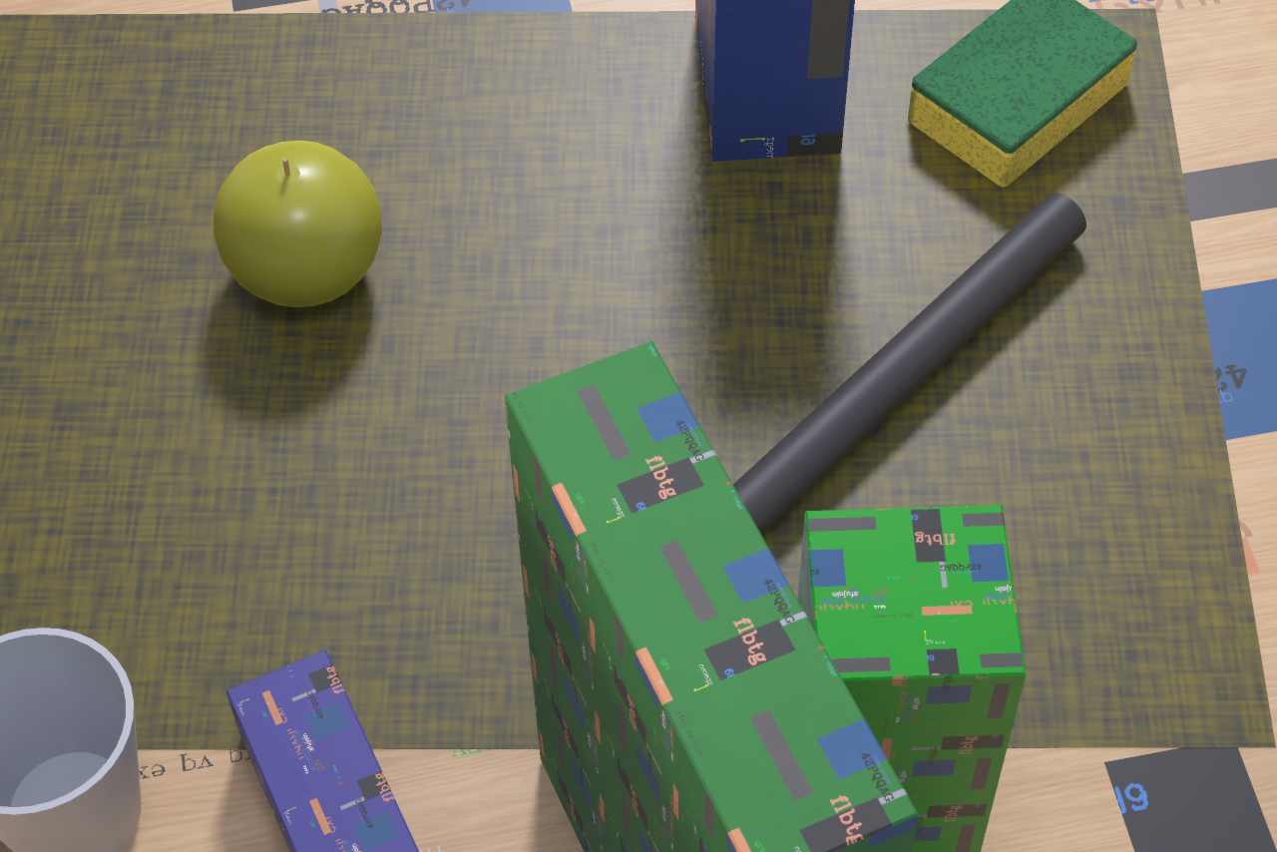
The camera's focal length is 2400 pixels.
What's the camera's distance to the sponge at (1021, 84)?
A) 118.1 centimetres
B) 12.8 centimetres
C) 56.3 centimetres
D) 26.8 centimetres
A
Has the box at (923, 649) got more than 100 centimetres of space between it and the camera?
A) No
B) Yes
A
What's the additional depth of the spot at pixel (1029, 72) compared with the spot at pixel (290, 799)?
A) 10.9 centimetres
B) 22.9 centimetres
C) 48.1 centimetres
B
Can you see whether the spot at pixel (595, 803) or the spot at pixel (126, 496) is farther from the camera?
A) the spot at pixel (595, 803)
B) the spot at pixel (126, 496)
B
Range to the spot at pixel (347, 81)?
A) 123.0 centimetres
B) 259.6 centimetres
A
